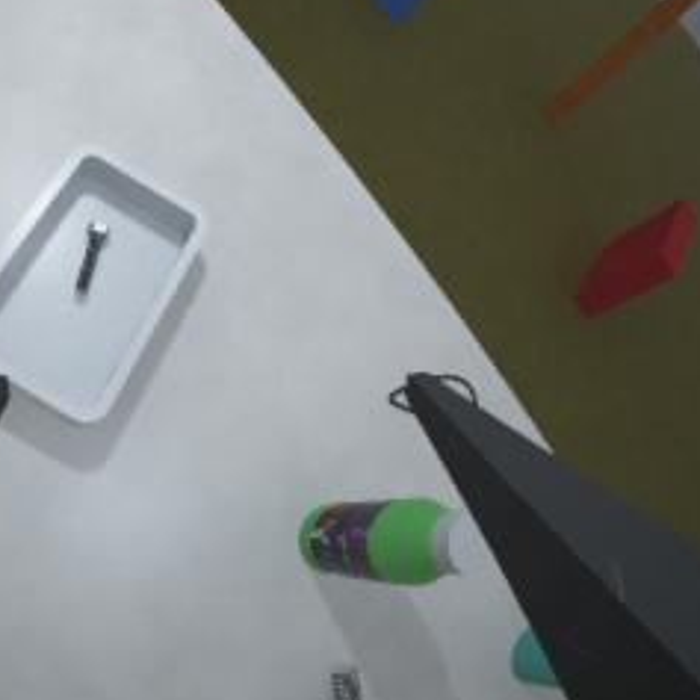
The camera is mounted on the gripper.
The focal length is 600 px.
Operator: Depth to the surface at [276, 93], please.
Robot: approximately 0.43 m
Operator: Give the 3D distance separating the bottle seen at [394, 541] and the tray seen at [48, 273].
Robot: approximately 0.23 m
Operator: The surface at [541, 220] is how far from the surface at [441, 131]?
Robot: approximately 0.44 m
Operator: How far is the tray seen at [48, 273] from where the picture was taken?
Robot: approximately 0.31 m
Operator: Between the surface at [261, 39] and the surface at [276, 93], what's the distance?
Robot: approximately 1.23 m
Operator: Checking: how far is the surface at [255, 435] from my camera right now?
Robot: approximately 0.36 m
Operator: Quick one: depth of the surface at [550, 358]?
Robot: approximately 1.69 m
